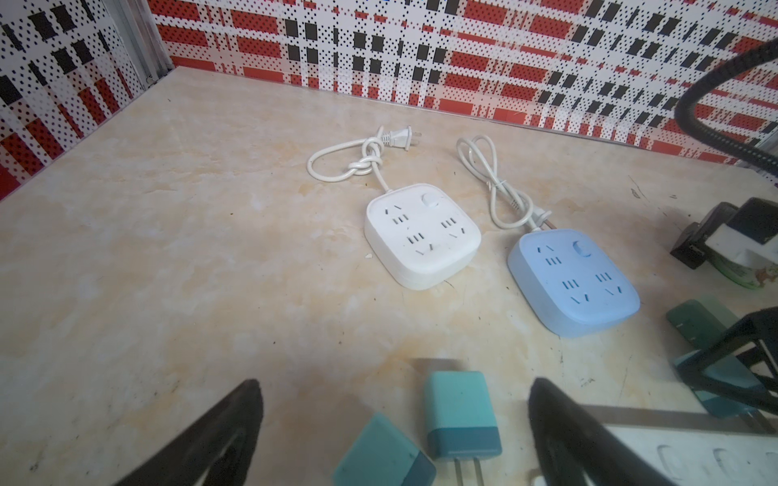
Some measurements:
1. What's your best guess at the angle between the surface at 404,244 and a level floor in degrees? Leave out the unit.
0
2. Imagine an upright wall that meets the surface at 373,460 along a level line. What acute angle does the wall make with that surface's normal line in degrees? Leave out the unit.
4
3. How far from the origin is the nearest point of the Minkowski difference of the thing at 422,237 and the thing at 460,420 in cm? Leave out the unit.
7.2
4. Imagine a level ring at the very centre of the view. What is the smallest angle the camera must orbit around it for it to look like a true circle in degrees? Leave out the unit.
41
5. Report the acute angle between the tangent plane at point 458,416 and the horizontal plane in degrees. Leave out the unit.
5
